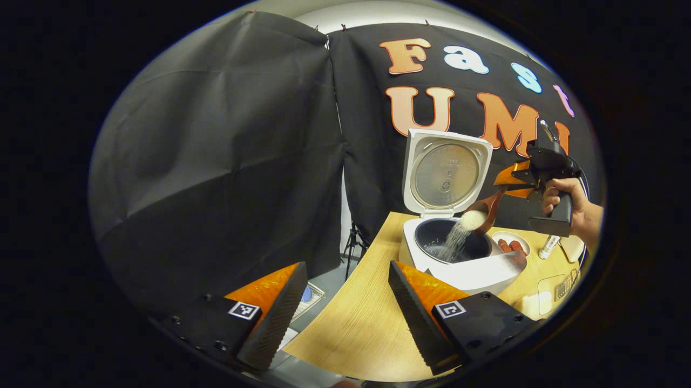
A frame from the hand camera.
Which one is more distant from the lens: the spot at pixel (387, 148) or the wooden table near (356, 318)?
Looks like the spot at pixel (387, 148).
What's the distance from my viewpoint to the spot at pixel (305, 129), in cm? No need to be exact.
Maybe 68 centimeters.
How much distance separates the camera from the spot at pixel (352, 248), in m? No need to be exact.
Roughly 1.27 meters.
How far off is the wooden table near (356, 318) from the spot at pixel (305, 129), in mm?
About 771 millimeters.
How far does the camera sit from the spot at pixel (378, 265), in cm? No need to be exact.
Looks like 48 centimeters.
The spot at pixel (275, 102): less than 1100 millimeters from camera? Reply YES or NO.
YES
